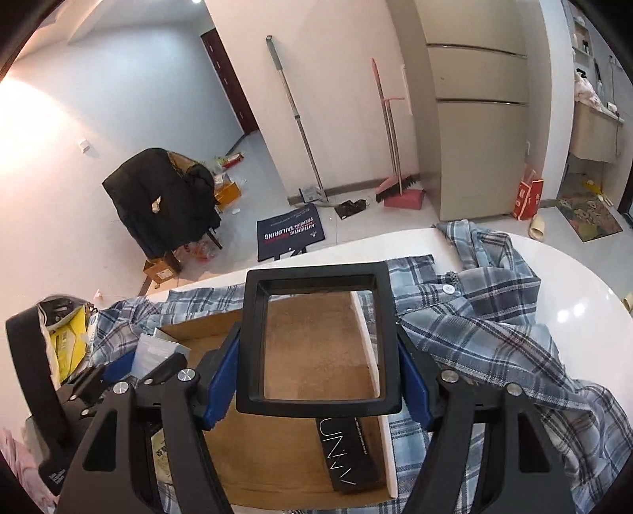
the depth at the black slim box located at (348, 455)? No need to be exact.
141 millimetres
Checking: how far is the blue plaid shirt located at (495, 348) from my camera right now? No need to be exact.
147 millimetres
Give me the depth of pixel (297, 191). No need to be exact.
1670 millimetres
what is distance between the black slim box located at (348, 455) and the blue plaid shirt located at (495, 348)
No need to be exact.
142 millimetres
